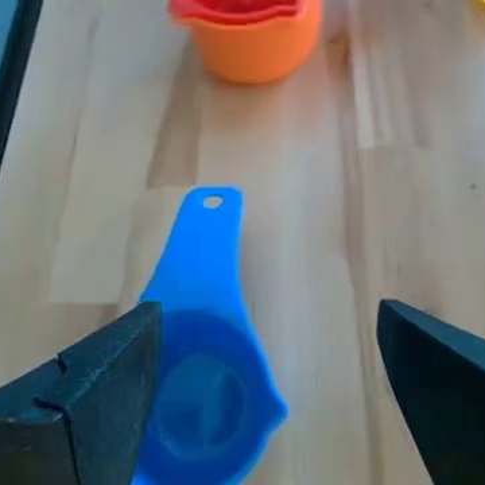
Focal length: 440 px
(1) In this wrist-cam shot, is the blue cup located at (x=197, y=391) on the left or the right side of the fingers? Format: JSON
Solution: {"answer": "left"}
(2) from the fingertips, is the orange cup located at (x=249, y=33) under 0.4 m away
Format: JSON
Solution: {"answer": true}
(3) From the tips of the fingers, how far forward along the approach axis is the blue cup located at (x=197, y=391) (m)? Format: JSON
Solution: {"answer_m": 0.066}
